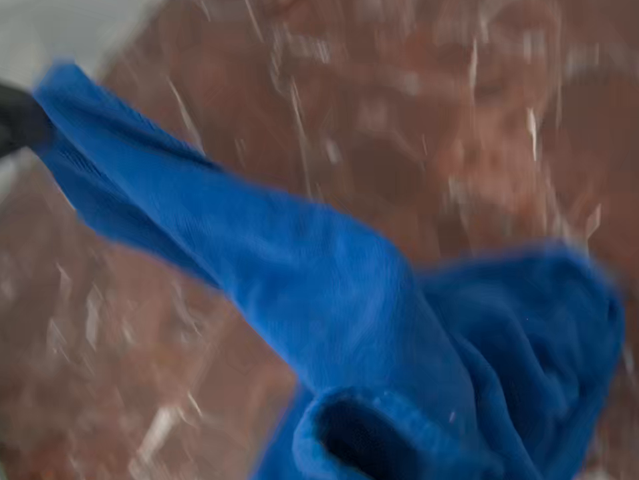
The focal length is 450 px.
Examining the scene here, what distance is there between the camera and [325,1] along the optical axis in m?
0.463

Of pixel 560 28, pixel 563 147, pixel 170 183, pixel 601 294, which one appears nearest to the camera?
pixel 170 183

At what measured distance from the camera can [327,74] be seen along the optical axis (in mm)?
418

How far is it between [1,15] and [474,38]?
0.549 m

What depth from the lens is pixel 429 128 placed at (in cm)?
33.5

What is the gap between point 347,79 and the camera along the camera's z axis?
0.403 m

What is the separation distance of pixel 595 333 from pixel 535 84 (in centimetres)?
17.4

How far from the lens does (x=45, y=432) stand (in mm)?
418

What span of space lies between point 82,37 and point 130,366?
1.477ft

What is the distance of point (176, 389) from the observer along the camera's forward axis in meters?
0.363

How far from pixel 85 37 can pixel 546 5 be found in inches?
22.69

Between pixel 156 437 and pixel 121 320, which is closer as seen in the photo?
pixel 156 437

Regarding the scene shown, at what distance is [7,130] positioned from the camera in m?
0.211

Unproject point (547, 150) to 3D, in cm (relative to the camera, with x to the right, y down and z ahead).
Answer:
(15.1, -5.5, 27.9)

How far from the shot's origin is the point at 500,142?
0.299 metres

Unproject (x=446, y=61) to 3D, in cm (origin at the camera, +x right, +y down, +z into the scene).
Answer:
(10.3, -13.3, 35.3)

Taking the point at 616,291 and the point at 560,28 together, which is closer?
the point at 616,291

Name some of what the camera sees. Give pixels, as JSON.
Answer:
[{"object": "towel", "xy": [330, 302]}]
